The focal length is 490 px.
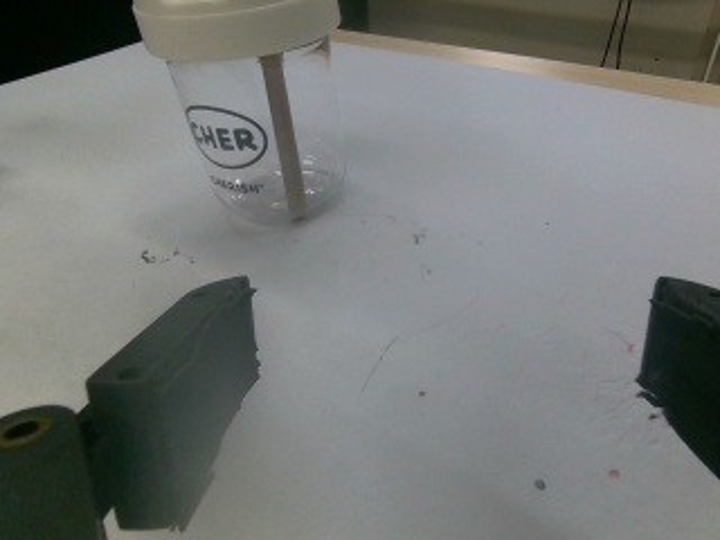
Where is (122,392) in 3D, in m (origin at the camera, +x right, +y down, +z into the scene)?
(-0.030, 0.016, 0.065)

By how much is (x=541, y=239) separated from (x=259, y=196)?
134 millimetres

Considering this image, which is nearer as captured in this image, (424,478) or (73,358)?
(424,478)

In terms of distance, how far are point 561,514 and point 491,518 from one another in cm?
1.9

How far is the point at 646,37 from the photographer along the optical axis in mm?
1205

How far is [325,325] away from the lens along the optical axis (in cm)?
19.7

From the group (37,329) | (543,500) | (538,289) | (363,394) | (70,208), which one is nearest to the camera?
(543,500)

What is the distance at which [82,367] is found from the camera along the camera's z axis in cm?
19.6

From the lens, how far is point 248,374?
0.300 feet

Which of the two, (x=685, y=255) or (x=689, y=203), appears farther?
(x=689, y=203)

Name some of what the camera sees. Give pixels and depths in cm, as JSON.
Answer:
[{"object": "thin scratch", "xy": [379, 361], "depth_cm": 17.9}]

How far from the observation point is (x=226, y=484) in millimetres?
152

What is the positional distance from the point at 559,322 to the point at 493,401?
4.5cm

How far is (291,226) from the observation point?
9.96 inches

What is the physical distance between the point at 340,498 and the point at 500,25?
153.7 centimetres

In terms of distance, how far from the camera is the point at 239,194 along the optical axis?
0.240 meters

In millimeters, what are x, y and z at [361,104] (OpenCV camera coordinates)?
(2, -122, 362)

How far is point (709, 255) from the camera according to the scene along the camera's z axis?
19.8 cm
